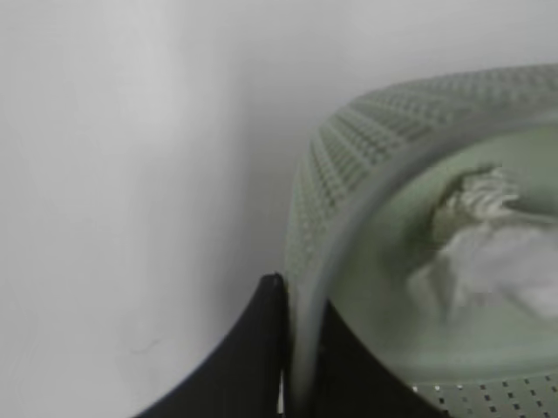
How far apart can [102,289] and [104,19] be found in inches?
5.45

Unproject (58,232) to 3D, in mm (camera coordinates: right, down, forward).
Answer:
(-116, 18, 224)

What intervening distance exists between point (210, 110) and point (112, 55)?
0.165 feet

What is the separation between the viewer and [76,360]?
0.817 feet

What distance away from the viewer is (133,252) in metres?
0.230

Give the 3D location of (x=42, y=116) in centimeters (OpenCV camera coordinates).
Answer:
(-11.4, -3.9, 20.6)

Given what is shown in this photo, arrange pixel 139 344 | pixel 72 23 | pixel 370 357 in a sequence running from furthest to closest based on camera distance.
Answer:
1. pixel 139 344
2. pixel 72 23
3. pixel 370 357

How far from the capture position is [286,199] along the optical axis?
0.225 meters

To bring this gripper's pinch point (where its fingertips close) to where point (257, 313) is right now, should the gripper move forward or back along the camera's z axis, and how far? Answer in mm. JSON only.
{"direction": "back", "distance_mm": 26}

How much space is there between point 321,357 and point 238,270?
6.39 inches

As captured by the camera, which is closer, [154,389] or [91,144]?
[91,144]

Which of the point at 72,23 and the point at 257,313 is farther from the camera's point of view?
the point at 72,23

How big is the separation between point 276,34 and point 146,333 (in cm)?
17.8

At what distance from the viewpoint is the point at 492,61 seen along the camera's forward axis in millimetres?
209

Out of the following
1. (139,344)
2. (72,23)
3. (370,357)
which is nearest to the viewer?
(370,357)

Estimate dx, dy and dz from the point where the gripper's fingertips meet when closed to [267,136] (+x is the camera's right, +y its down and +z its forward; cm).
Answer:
(-0.9, -6.3, 9.5)

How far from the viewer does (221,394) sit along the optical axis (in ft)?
0.216

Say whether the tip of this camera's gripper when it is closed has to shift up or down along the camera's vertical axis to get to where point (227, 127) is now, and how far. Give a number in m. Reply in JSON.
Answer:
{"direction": "up", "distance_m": 0.067}

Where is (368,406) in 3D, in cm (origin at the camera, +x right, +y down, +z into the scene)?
(1.3, 3.1, 6.3)

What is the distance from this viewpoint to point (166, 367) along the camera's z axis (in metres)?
0.254

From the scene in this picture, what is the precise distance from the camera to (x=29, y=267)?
22.9cm

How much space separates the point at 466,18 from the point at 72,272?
0.236 m

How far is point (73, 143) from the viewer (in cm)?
21.1

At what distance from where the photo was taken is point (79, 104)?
0.674 feet

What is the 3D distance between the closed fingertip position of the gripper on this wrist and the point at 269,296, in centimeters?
2.2

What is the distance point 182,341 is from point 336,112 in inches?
6.14
